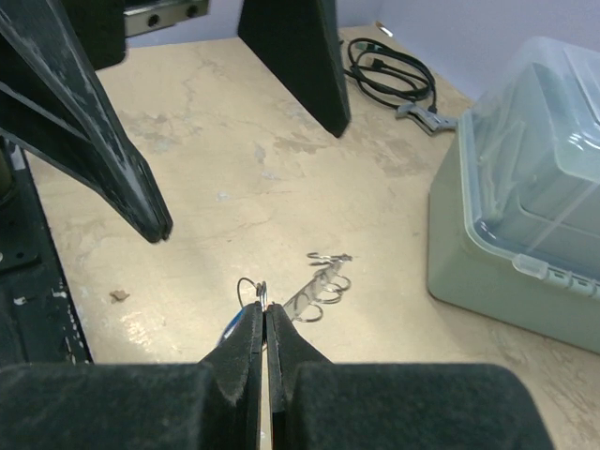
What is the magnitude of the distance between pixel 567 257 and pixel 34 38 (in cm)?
38.1

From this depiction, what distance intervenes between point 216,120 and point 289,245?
22.2 centimetres

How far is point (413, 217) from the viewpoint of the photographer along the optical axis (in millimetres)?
514

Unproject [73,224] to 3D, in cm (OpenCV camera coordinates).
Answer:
(-22.9, -0.1, 39.4)

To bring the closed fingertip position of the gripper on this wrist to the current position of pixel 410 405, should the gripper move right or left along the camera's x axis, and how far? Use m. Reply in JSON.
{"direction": "right", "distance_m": 0.021}

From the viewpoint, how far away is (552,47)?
38.4 cm

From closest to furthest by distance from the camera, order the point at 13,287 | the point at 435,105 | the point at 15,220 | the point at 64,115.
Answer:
the point at 64,115 < the point at 13,287 < the point at 15,220 < the point at 435,105

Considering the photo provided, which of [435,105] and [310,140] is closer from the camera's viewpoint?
[310,140]

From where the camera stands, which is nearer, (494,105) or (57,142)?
(57,142)

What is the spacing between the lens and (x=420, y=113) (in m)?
0.65

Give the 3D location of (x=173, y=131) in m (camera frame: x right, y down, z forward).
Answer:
(-0.163, -0.120, 0.515)

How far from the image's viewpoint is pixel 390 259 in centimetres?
46.2

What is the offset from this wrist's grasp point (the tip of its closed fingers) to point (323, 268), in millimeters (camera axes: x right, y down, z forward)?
(37, 18, 285)

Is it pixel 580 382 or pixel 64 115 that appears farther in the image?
pixel 580 382

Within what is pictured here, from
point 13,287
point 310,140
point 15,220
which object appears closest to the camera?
point 13,287

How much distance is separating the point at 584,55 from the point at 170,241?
0.42 metres

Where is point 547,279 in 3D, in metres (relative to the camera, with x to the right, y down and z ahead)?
(0.199, 0.044, 0.340)

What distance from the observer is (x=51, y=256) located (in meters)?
0.36

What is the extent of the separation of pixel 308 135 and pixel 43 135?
0.46 m

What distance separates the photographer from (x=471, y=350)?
1.346 ft

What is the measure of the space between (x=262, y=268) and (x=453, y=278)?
0.612 feet

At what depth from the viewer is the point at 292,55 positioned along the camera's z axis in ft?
0.56

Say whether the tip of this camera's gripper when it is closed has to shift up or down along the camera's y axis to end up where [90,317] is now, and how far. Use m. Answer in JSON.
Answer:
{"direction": "down", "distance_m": 0.052}

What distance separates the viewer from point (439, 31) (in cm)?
80.2

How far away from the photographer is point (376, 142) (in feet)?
1.97

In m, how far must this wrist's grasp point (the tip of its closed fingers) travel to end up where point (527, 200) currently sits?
0.26

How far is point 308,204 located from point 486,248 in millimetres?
205
